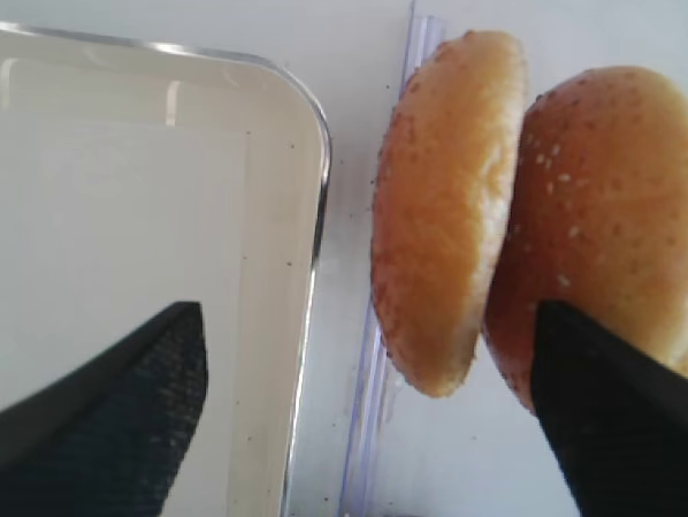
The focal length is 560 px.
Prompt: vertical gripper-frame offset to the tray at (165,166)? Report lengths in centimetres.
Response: 1.3 centimeters up

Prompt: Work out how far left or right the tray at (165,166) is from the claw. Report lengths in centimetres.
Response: 7.3 centimeters to the left

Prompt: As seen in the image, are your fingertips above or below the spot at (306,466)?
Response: above

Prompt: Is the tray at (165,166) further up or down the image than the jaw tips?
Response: up

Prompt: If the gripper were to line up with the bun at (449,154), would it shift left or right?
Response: right

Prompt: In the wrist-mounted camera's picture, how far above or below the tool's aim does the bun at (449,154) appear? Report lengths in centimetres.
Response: 4.1 centimeters up

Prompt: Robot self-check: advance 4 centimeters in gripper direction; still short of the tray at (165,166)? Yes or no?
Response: yes

